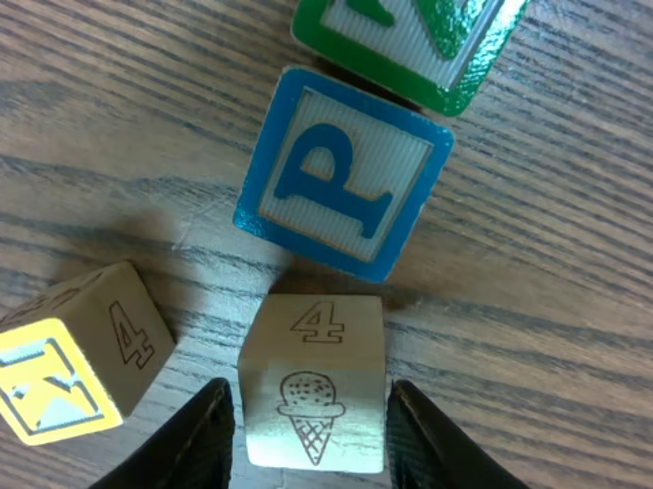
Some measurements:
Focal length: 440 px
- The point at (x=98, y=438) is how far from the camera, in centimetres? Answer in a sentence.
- It's 14 cm away.
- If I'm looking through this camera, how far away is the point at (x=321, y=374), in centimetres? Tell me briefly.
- Estimated at 9 cm.
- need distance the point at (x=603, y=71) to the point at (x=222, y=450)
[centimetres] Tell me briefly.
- 11 cm
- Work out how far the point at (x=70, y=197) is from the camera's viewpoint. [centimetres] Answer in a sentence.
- I'd estimate 11 cm.
